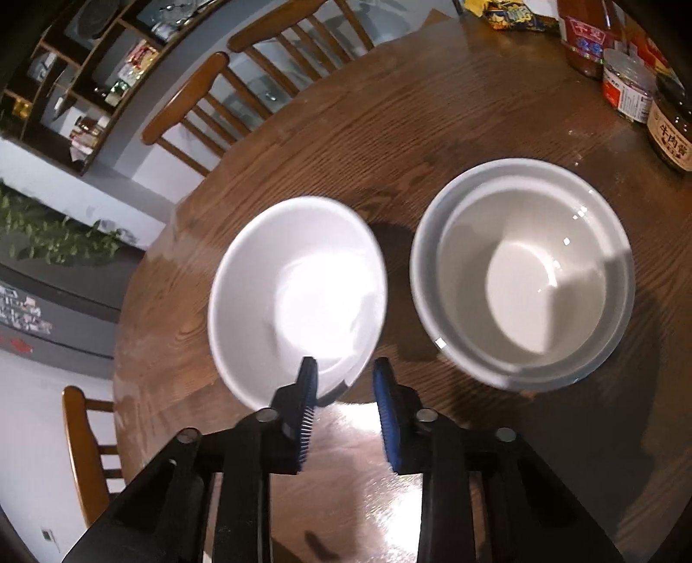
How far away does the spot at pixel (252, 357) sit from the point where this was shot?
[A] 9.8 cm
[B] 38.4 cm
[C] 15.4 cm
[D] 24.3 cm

[C] 15.4 cm

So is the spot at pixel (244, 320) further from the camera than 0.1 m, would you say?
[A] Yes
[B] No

[A] Yes

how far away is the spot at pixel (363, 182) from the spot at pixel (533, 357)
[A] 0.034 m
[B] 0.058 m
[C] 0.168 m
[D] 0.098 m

[C] 0.168 m

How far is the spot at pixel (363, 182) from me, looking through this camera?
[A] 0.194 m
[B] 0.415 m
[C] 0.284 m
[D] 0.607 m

[A] 0.194 m

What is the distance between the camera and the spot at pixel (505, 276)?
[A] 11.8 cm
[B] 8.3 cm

[A] 11.8 cm

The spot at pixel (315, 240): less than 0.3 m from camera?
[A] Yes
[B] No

[A] Yes

